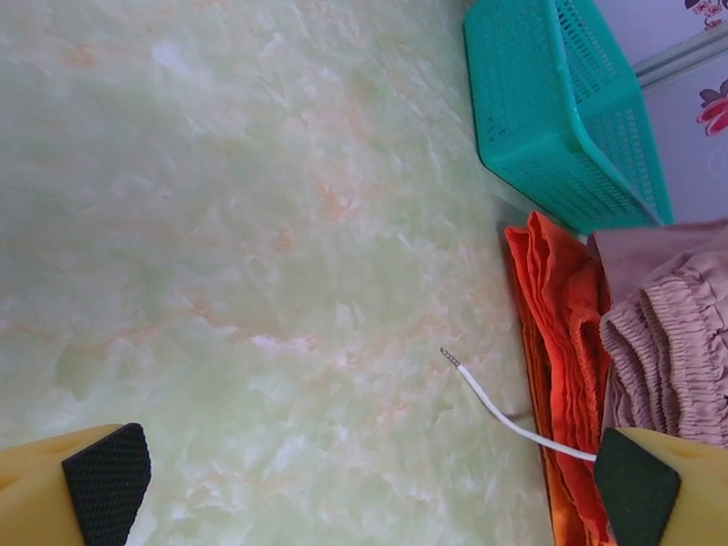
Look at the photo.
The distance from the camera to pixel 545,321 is 40.8cm.
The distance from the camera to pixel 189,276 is 21.0cm.
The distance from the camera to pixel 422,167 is 38.0cm.
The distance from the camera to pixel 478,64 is 47.6cm.
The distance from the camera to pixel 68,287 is 17.4cm.
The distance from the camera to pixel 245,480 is 20.6cm.
